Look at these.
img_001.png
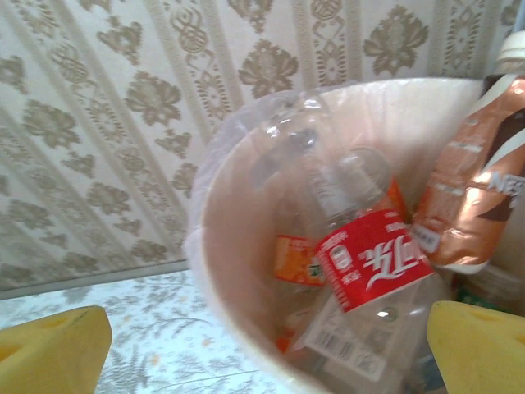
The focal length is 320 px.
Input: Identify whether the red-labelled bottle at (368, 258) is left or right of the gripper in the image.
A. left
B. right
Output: B.
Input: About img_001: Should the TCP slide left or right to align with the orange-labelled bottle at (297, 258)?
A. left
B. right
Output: B.
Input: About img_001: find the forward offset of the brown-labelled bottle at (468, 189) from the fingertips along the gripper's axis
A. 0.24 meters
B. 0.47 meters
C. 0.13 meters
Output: C.
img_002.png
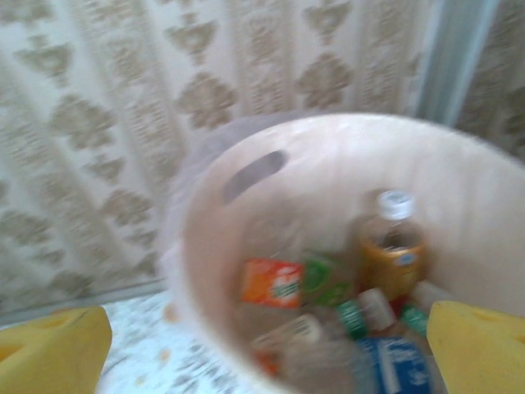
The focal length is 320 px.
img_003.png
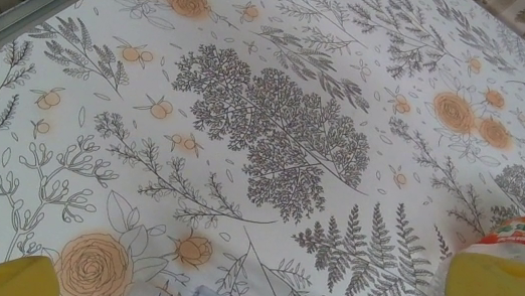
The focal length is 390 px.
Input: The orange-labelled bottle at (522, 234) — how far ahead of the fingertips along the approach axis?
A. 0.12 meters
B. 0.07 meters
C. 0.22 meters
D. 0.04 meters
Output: A.
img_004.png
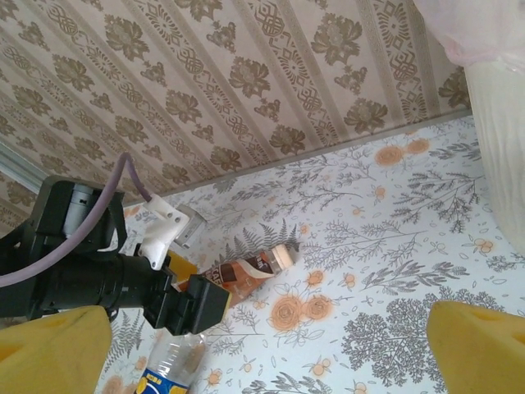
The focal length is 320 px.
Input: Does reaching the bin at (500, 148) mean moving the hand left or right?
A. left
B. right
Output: B.
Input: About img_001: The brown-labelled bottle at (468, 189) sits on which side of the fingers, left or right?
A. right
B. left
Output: A.
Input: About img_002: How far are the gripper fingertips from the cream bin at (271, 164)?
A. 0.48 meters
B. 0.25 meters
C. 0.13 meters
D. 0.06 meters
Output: B.
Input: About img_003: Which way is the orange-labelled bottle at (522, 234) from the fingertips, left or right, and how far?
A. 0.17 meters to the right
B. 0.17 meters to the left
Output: A.
